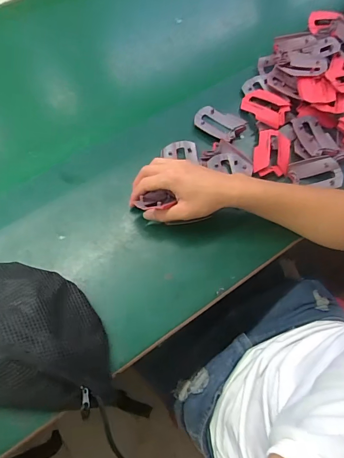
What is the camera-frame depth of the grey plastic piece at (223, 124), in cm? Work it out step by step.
Edges: (195, 114), (242, 132)
True size across the view ≈ 8.3 cm
Apparent size = √((242 − 195)² + (132 − 114)²) = 50 px
Focal length ≈ 350 px
Distance = focal length × true size ÷ apparent size = 350 × 8.3 ÷ 50 = 58.1 cm
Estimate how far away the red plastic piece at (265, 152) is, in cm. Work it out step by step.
Edges: (265, 129), (265, 176)
True size across the view ≈ 7.4 cm
Apparent size = 176 − 129 = 47 px
Distance = focal length × true size ÷ apparent size = 350 × 7.4 ÷ 47 = 55.1 cm
